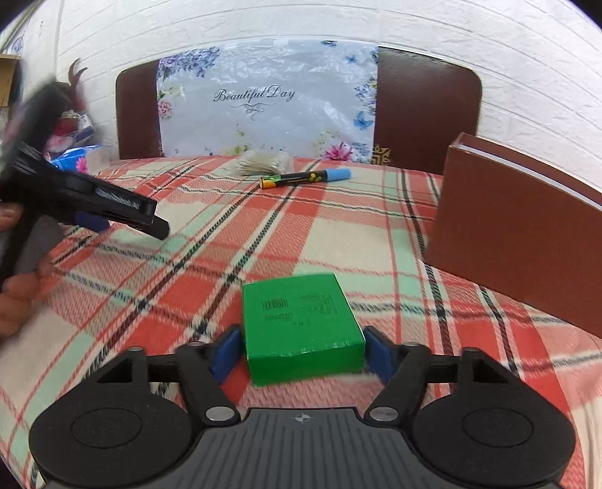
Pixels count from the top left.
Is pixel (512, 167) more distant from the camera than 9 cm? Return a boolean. True
